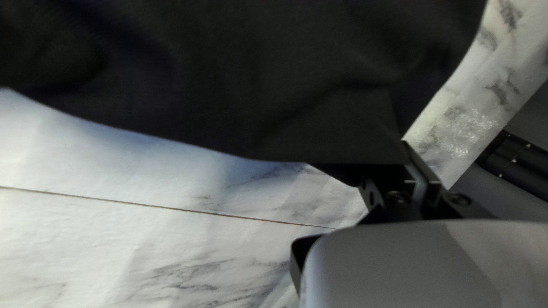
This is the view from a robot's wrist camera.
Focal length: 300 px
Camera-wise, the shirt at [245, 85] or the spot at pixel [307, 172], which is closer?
the shirt at [245, 85]
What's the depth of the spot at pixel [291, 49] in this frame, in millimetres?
approx. 117 millimetres
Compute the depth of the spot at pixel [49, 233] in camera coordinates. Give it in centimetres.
approx. 12.2 centimetres
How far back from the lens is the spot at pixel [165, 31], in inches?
approx. 3.5 inches
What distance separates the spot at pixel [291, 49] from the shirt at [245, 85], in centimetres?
approx. 2.4 centimetres
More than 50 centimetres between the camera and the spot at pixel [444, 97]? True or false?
false
